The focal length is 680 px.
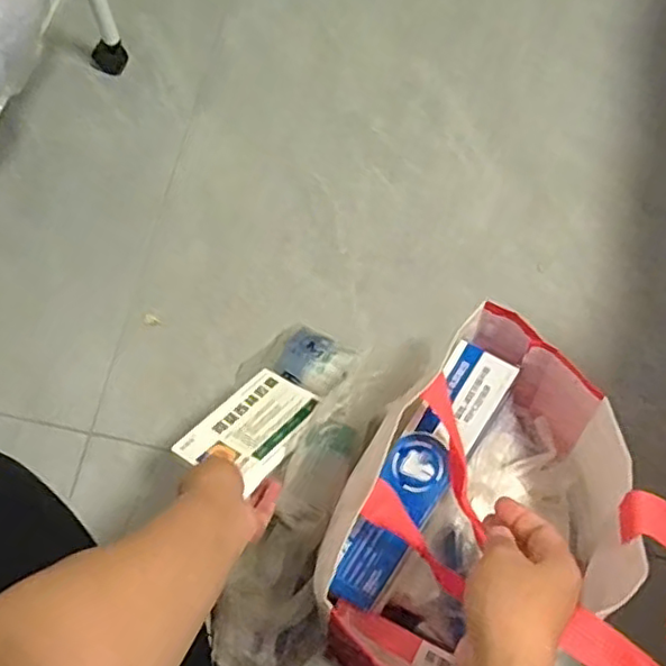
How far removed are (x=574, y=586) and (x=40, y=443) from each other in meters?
0.640

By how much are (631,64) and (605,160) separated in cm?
17.0

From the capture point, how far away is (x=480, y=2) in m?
1.095

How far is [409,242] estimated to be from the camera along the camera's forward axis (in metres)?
0.896

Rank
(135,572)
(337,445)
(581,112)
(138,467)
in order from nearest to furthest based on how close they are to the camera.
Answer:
(135,572) < (337,445) < (138,467) < (581,112)

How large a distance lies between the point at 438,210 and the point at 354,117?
18.6 centimetres

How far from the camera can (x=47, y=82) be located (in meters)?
0.975

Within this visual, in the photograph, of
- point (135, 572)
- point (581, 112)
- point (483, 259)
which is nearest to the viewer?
point (135, 572)

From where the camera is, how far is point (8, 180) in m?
0.924

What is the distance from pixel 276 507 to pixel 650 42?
0.881 meters

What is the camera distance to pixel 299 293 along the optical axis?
0.859m

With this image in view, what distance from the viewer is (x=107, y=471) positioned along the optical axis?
76.1cm

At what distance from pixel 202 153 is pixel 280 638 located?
640mm

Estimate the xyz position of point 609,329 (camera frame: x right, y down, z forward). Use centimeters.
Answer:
(33.8, 0.1, 86.7)

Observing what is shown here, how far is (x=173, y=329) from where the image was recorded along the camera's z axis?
32.73 inches

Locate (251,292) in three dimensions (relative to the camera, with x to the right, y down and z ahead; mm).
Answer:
(-103, -46, 850)

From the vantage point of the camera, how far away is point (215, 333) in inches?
32.75

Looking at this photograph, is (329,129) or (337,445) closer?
(337,445)

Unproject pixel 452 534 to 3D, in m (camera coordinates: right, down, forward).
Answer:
(0.097, 0.167, 0.552)

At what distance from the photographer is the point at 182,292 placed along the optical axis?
2.784 feet

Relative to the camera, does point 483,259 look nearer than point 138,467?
No

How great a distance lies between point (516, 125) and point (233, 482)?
695 mm
